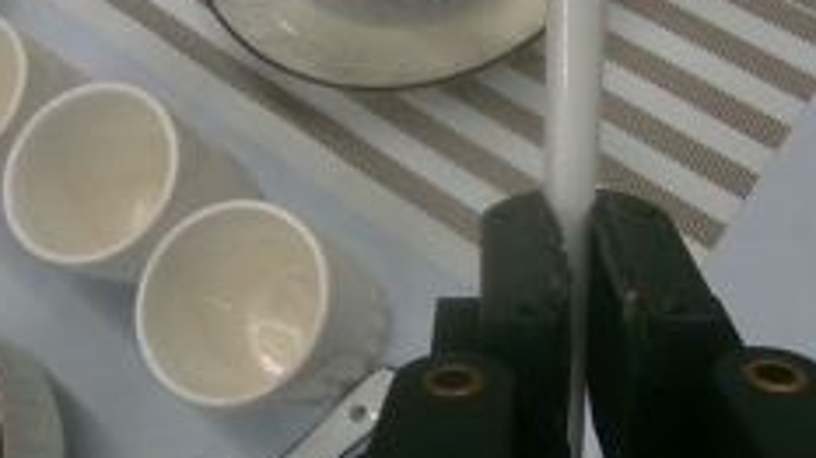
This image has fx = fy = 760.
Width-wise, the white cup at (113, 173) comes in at 6.4 centimetres.
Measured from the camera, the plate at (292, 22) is 31.4 centimetres away.
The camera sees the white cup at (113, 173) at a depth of 28.4 centimetres.
